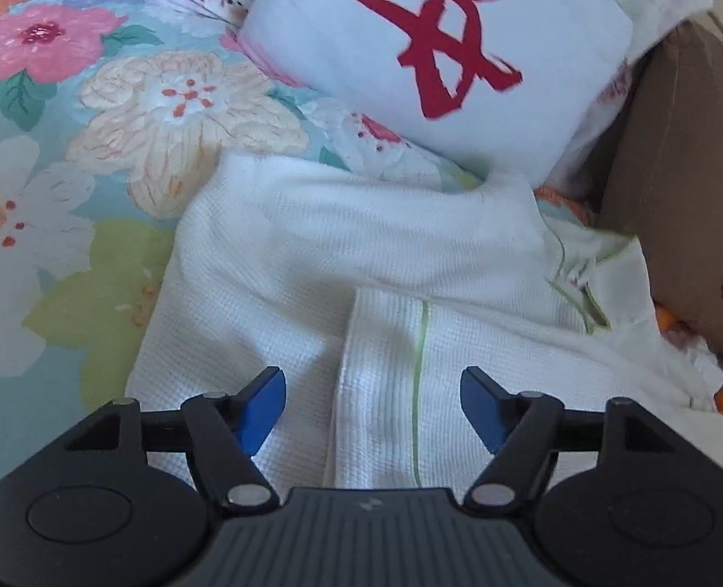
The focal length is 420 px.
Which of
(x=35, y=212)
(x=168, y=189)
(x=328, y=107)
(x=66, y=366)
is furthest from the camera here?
(x=328, y=107)

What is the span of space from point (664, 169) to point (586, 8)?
179mm

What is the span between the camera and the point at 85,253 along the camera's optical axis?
0.169 m

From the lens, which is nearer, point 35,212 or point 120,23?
point 35,212

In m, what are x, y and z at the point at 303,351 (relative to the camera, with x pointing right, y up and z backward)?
(-0.024, -0.024, -0.170)

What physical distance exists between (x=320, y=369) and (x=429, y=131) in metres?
0.247

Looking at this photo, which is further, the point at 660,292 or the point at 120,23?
the point at 660,292

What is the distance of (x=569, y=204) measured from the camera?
412 millimetres

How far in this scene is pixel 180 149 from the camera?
22.1 cm

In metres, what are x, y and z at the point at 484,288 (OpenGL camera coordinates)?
(0.072, 0.003, -0.237)

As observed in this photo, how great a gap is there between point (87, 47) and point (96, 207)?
182mm

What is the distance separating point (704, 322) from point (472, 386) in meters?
0.407

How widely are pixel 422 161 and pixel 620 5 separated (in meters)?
0.291

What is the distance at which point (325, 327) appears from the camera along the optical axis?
186 mm

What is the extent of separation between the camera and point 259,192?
0.216 metres

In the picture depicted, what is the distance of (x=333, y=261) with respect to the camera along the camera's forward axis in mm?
214

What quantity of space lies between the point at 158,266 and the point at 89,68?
192 mm

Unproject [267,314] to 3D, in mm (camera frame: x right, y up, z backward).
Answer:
(-40, -9, -174)

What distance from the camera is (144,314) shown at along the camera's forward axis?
168mm

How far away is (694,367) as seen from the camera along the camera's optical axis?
12.45 inches

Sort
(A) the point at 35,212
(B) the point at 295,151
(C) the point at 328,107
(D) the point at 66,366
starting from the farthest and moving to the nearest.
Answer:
(C) the point at 328,107 > (B) the point at 295,151 > (A) the point at 35,212 > (D) the point at 66,366

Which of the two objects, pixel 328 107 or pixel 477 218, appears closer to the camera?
pixel 477 218

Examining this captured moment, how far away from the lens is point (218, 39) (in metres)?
0.305
